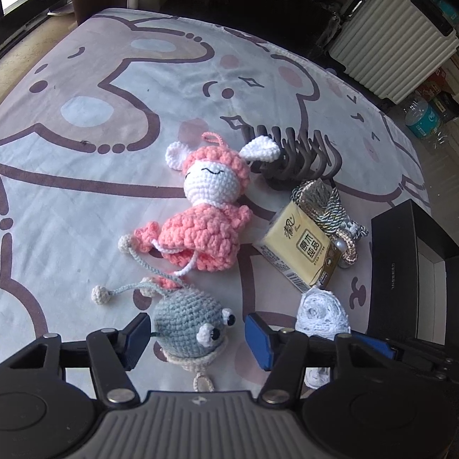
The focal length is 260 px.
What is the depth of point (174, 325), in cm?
15.8
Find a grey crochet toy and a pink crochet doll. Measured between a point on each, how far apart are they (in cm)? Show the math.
Grey crochet toy: pixel (190, 321), depth ≈ 15.7 cm
Pink crochet doll: pixel (200, 238), depth ≈ 17.1 cm
Difference across the image ≈ 5.2 cm
Depth difference = 17.1 - 15.7 = 1.4 cm
Distance = √(difference across the image² + depth difference²) = √(5.2² + 1.4²) = 5.4 cm
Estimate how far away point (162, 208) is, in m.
0.22
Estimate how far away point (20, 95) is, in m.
0.22
